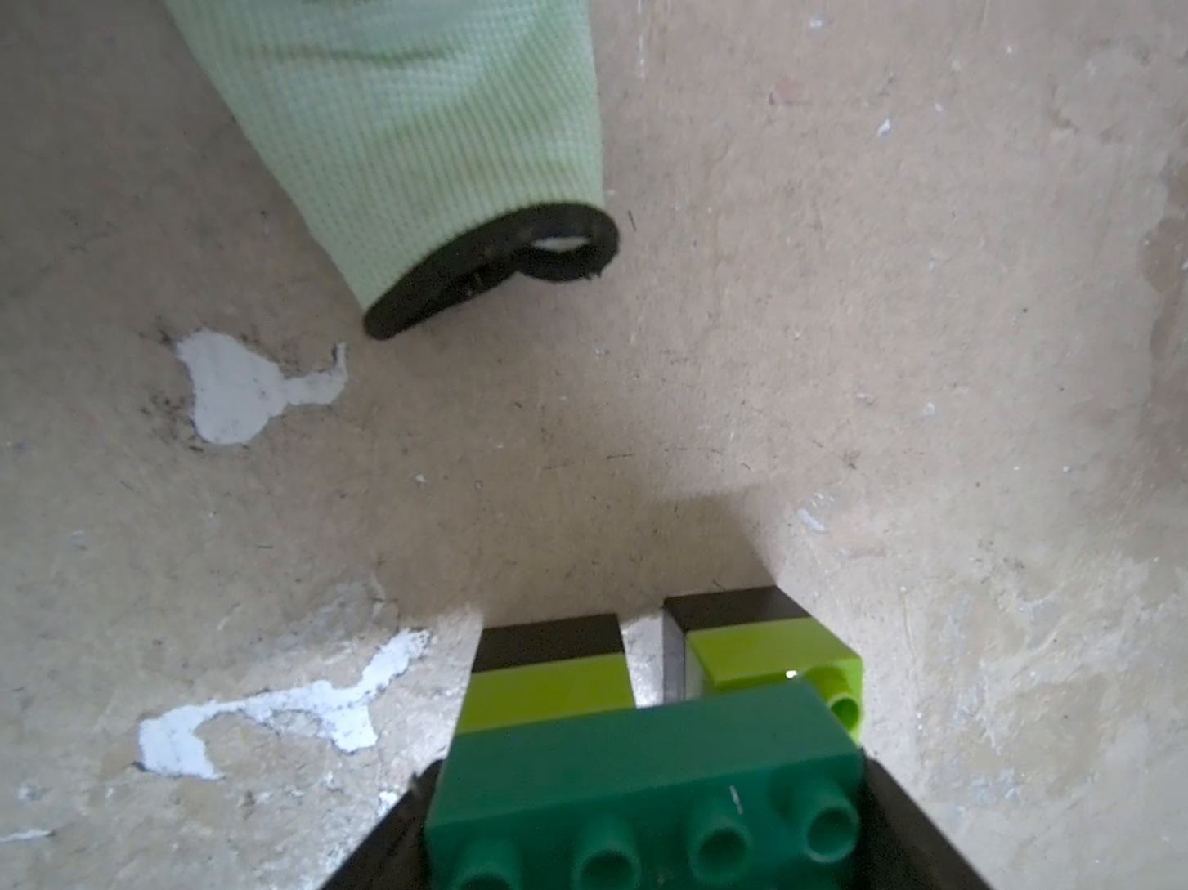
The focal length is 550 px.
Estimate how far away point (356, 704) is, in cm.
12.5
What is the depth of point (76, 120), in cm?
9.7
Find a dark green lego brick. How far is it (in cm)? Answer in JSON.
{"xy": [643, 843], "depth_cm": 7.8}
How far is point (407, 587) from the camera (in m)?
0.12
